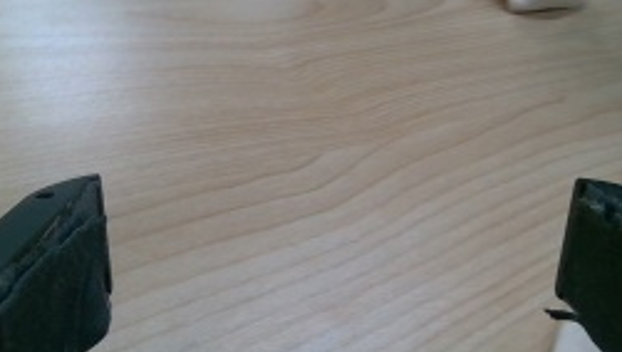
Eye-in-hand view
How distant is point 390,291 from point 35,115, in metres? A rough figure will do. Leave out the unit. 0.12
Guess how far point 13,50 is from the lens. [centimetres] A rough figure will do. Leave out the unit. 18
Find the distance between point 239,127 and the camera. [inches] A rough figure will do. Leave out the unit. 7
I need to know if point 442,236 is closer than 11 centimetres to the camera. no
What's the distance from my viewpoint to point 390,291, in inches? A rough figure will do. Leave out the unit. 6
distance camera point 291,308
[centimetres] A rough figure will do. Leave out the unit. 14
